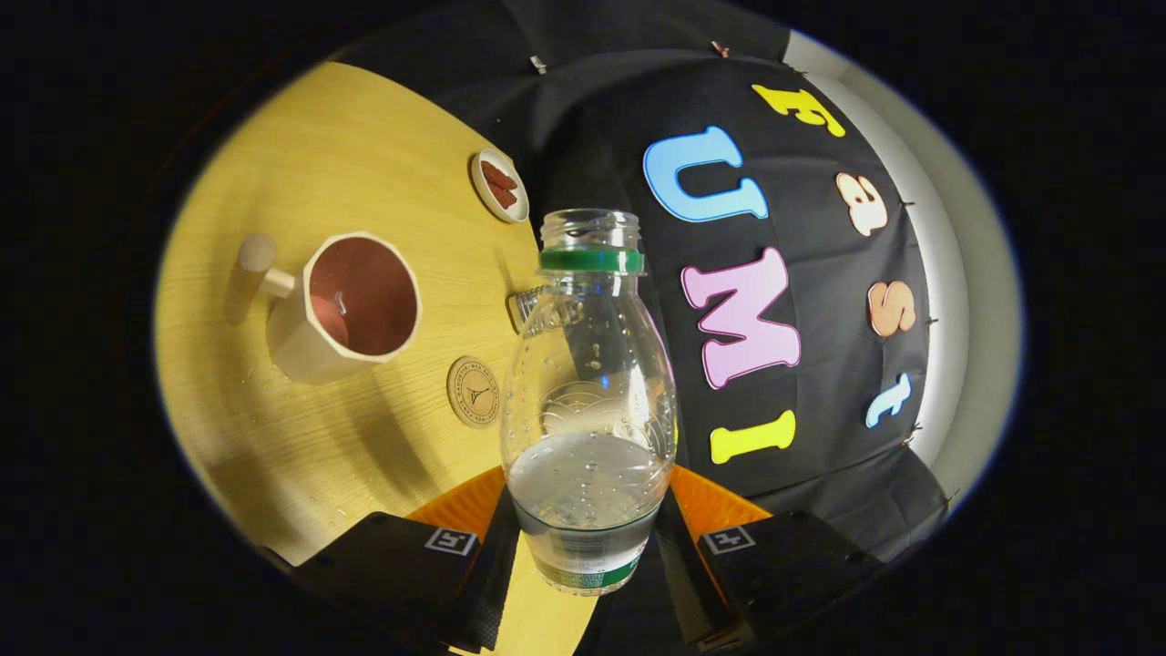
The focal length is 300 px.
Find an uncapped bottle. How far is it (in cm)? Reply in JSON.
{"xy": [589, 392], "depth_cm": 8.5}
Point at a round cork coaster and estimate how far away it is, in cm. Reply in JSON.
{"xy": [472, 392], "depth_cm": 31.7}
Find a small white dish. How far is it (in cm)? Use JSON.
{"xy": [499, 184], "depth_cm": 55.4}
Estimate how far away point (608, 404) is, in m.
0.085
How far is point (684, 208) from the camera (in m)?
0.645
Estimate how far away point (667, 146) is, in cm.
61.7
